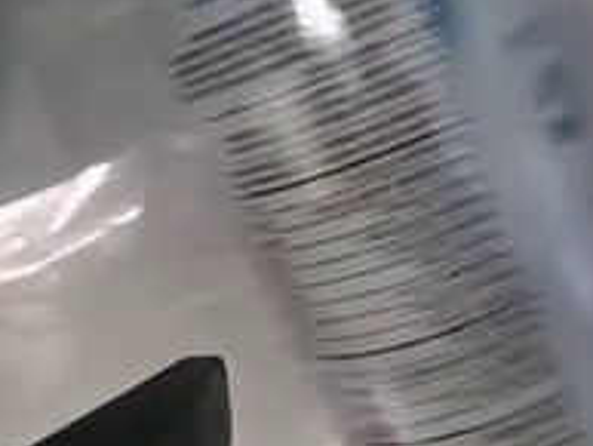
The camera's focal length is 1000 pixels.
- Less than 250 millimetres from the camera: is that where the spot at pixel column 29, row 90 is? Yes or no?
- Yes
- How far from the camera would you say the spot at pixel column 4, row 336 is? Tell me briefly.
- Maybe 193 millimetres.
- Report the depth value at the spot at pixel column 44, row 41. Tell me briefly.
- Roughly 180 millimetres.
